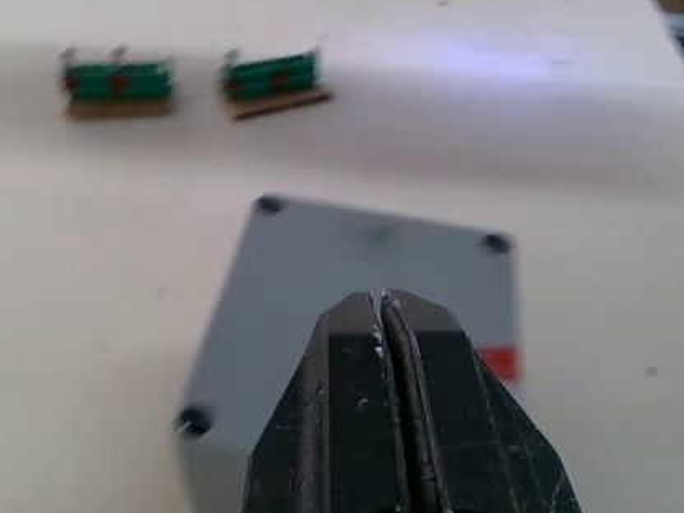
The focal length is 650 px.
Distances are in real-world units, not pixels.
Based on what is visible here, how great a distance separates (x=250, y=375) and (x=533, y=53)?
0.287 m

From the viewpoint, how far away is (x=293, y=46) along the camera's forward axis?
1.093 ft

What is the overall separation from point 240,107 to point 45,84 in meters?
0.094

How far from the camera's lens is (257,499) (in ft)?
0.198

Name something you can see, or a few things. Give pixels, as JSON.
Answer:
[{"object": "lid", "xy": [365, 280]}]

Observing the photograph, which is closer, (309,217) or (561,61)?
(309,217)

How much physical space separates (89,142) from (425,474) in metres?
0.247

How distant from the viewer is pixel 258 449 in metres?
0.066

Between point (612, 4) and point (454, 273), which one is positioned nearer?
point (454, 273)

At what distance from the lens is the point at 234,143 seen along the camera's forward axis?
27.7cm

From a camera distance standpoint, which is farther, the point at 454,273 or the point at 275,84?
the point at 275,84

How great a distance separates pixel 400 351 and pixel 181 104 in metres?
0.245

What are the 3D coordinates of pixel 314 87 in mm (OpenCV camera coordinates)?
(-13, -78, 301)

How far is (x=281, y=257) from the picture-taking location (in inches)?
6.24

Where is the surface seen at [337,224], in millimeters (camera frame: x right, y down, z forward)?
(-1, -8, 168)

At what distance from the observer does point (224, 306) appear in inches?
5.78

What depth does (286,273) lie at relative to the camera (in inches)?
6.12

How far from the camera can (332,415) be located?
0.215ft
